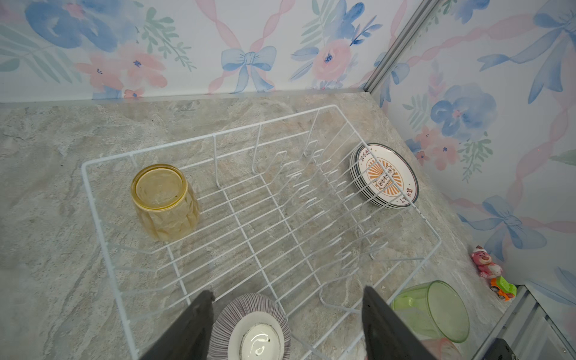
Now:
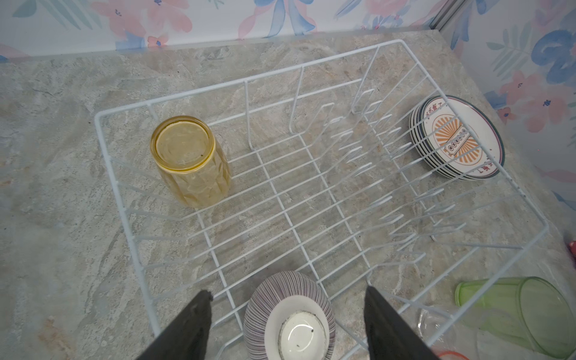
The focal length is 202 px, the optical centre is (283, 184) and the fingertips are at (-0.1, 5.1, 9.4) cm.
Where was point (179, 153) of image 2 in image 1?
[155, 194]
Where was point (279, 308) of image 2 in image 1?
[241, 324]
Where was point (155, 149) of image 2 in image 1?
[135, 192]
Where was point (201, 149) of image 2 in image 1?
[175, 191]
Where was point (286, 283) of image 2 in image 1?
[248, 302]
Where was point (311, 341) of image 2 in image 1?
[267, 348]
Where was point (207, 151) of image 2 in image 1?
[180, 192]
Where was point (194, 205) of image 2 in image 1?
[164, 239]
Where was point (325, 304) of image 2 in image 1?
[280, 318]
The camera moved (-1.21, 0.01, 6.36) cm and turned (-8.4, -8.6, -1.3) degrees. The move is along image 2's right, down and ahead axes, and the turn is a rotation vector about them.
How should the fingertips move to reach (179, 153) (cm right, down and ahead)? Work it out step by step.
Match in image 1: (155, 194)
Lens distortion: small
With the camera's turn undone = (155, 194) rotated by (8.4, 8.6, 1.3) degrees = (194, 162)
Disparity in x = 194 - 179 = 15 px
Pixels from centre = 194 - 283 = -89 px
Depth = (focal length * move right - pixels from centre * move ahead) / disparity = (202 * (-1.21) - (-89) * 6.36) / 15 = (-244.42 - (-566.04)) / 15 = 321.62 / 15 = 21.4 cm
Right of the camera: about -10.9 cm
Down from the camera: about -3.1 cm
From the fingertips = (right, down, depth) - fingertips = (-10.9, -3.1, 21.4) - (-0.1, 5.1, 9.4) = (-10.8, -8.2, 12.0) cm
Between the fingers? no
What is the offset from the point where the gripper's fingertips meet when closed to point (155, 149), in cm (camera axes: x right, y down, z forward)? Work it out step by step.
Match in image 1: (135, 192)
Lens distortion: small
With the camera's turn undone = (135, 192) rotated by (8.4, 8.6, 1.3) degrees = (177, 160)
Disparity in x = 177 - 155 = 22 px
Pixels from centre = 177 - 283 = -106 px
Depth = (focal length * move right - pixels from centre * move ahead) / disparity = (202 * (-1.21) - (-106) * 6.36) / 22 = (-244.42 - (-674.16)) / 22 = 429.74 / 22 = 19.5 cm
Right of the camera: about -12.3 cm
Down from the camera: about -3.1 cm
From the fingertips = (right, down, depth) - fingertips = (-12.3, -3.1, 19.5) - (-0.1, 5.1, 9.4) = (-12.2, -8.2, 10.1) cm
Between the fingers? no
